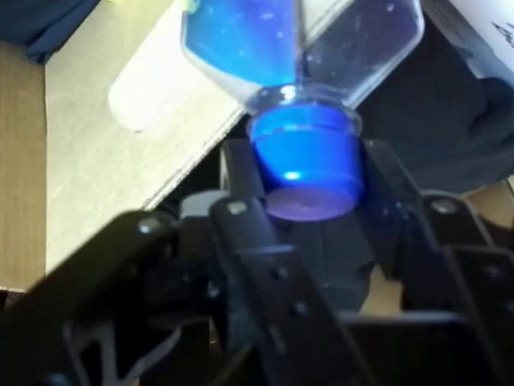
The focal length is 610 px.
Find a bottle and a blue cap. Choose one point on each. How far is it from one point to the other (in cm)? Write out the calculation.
Bottle: pixel (304, 24), depth: about 16.3 cm
Blue cap: pixel (304, 140), depth: about 15.3 cm
Difference in the image plane: about 3.1 cm
Depth difference = 16.3 - 15.3 = 1.0 cm
Total distance = sqrt(difference in the image plane^2 + depth difference^2) = sqrt(3.1^2 + 1.0^2) = 3.3 cm
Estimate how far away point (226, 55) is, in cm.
17.1
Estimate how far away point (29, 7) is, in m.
0.453
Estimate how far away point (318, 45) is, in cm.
16.3
